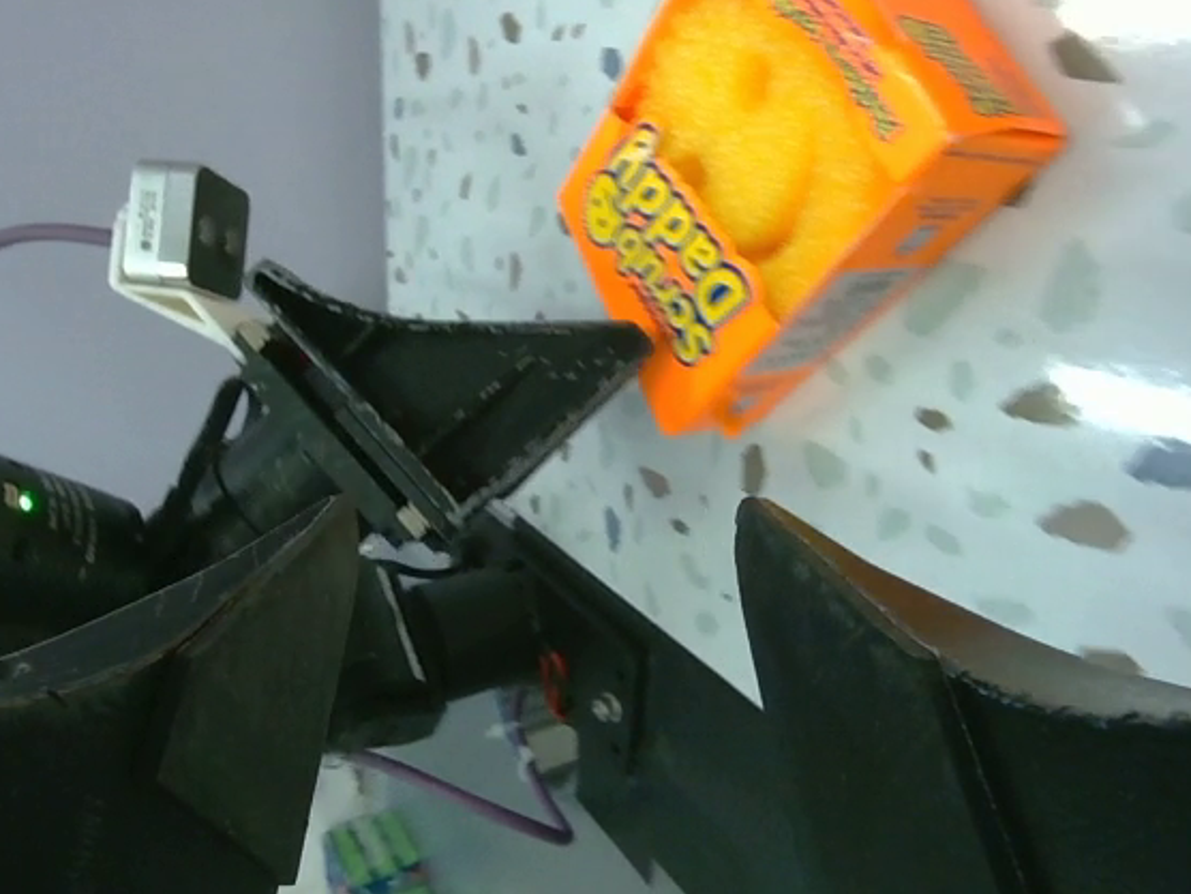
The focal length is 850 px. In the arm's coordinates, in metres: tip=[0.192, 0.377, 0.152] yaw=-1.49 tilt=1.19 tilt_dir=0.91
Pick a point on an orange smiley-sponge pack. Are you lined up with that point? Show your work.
Orange smiley-sponge pack: pixel (819, 116)
Where the gripper would land if it went straight down: (1021, 438)
Gap right in the image ≈ -0.032 m
Gap up in the image ≈ 0.079 m
Image right, in the arm's axes = (cos(yaw), sin(yaw)) = (cos(-1.49), sin(-1.49)) = (0.081, -0.997)
Image up, in the arm's axes = (-sin(yaw), cos(yaw)) = (0.997, 0.081)
Move = gap right × image right + gap up × image up = -0.032 × (0.081, -0.997) + 0.079 × (0.997, 0.081) = (0.076, 0.038) m
New position = tip + move = (0.192, 0.377) + (0.076, 0.038) = (0.268, 0.415) m
Length of the move = √(0.076² + 0.038²) = 0.085 m
Lined up (within 0.02 m)? 0.085 ≥ 0.02, so no
